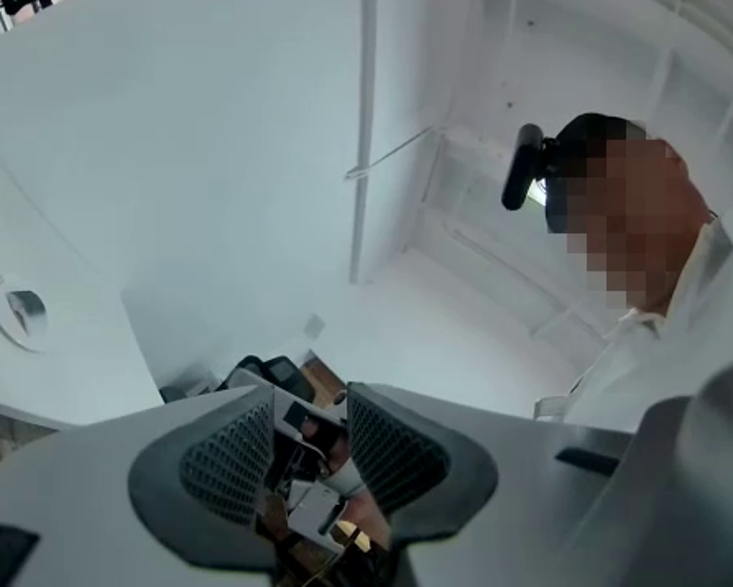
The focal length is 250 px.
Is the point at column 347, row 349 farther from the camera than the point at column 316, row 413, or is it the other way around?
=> the point at column 347, row 349
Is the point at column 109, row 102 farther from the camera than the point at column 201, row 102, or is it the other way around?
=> the point at column 201, row 102
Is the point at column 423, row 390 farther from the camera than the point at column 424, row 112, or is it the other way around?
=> the point at column 423, row 390
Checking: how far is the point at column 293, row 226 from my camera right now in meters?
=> 1.26 meters
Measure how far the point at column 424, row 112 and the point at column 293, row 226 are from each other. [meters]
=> 1.28 meters
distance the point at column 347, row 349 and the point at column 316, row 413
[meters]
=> 2.06 meters
